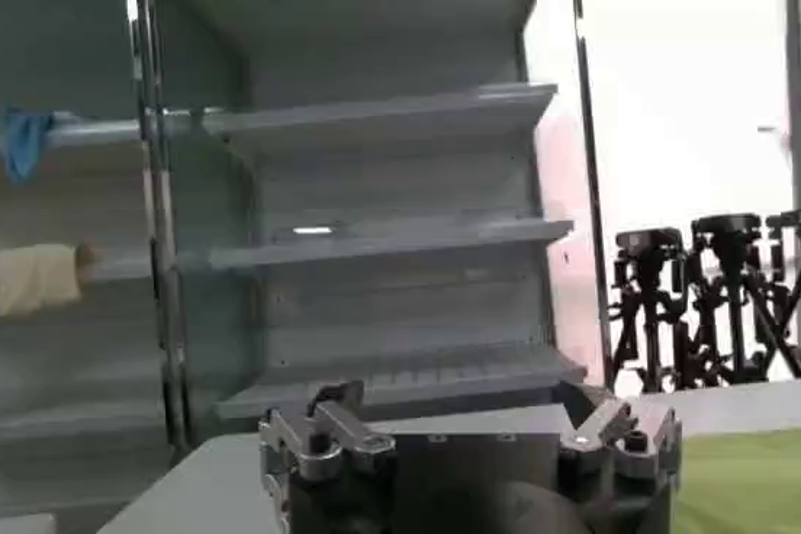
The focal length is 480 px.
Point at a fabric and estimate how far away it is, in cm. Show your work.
Pixel: (34, 277)
Endpoints: (33, 245), (38, 310)
Apparent span = sqrt((38 - 33)^2 + (310 - 245)^2) = 65 px
True span: about 15.6 cm
Distance from the camera = focal length * true span / apparent span = 480 * 15.6 / 65 = 115.2 cm
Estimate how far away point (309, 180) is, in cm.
152.8
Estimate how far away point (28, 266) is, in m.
1.117
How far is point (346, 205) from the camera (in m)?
1.534
